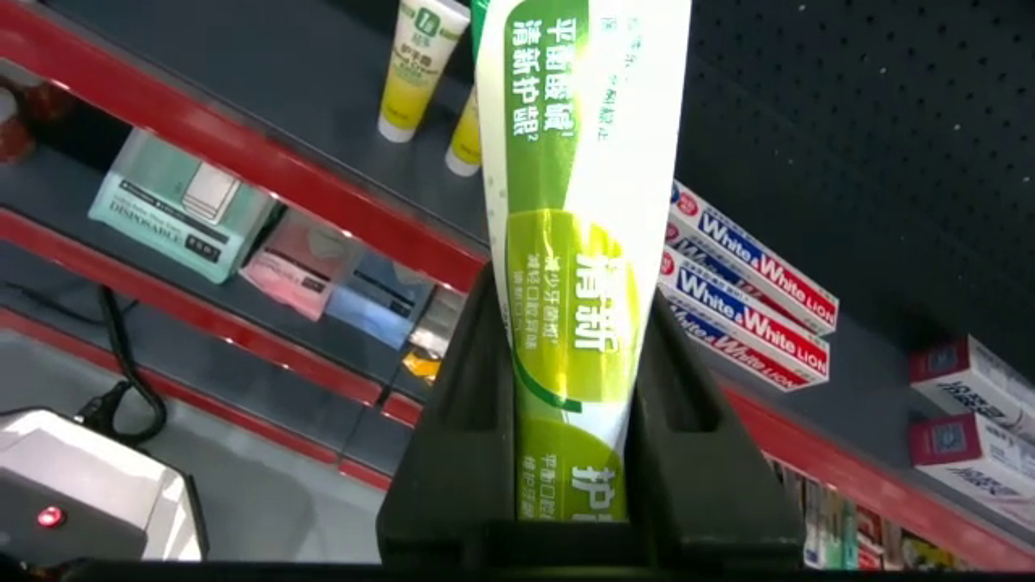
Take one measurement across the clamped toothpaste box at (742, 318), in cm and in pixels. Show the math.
True span ≈ 5.1 cm
Edge pixels: (721, 353), (754, 300)
Span in the image = √((754 − 721)² + (353 − 300)²) = 62 px
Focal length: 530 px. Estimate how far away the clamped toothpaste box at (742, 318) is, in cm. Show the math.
Distance from the camera = focal length × true span ÷ span in the image = 530 × 5.1 ÷ 62 = 43.6 cm
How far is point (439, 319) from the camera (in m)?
0.784
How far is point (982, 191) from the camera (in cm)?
56.4
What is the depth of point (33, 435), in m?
0.824
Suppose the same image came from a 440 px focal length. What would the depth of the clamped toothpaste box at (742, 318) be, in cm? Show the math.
Distance from the camera = focal length × true span ÷ span in the image = 440 × 5.1 ÷ 62 = 36.2 cm
